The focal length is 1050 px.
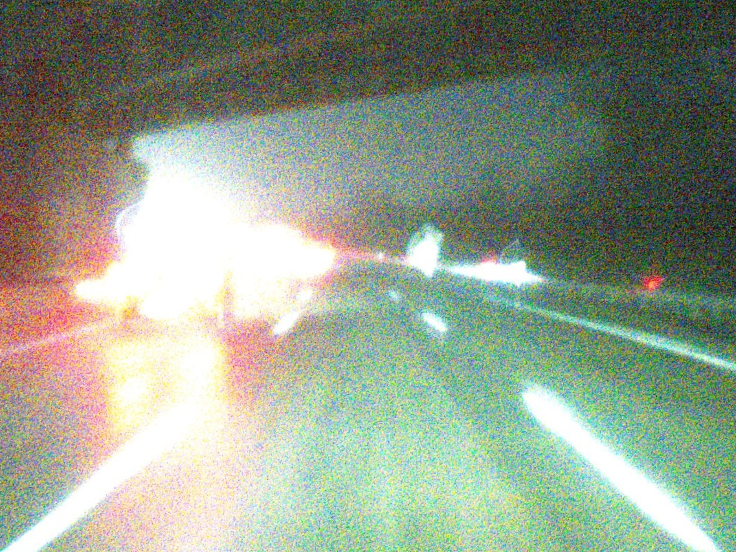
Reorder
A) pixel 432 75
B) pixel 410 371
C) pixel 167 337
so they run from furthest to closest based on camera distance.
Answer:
pixel 432 75 > pixel 167 337 > pixel 410 371

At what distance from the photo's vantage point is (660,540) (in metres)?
5.68

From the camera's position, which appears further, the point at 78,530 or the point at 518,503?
the point at 518,503

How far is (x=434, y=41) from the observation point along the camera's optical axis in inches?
808

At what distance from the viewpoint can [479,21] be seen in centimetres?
1968

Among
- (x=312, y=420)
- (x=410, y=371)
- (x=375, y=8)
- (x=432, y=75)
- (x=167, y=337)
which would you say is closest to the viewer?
(x=312, y=420)

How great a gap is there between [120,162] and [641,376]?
21.6m

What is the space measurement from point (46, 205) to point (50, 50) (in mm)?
6140

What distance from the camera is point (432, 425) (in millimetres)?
9558

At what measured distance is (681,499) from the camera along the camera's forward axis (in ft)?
21.4

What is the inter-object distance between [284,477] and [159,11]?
19.0 metres

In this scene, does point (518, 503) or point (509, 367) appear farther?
point (509, 367)

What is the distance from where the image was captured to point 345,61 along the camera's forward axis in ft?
72.9

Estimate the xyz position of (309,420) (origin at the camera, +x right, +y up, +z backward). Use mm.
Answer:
(-547, -1290, -9861)

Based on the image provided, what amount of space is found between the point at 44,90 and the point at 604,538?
2846 cm

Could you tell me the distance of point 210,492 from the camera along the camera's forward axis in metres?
6.78

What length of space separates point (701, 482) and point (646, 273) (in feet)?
150

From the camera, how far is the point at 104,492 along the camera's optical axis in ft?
22.7

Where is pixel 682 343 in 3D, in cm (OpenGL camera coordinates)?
(571, -116, -1874)

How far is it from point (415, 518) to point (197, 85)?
25.7 meters

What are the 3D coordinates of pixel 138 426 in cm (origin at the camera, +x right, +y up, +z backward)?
(-202, -126, -933)

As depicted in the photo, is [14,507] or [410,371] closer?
[14,507]

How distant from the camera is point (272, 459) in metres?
7.84
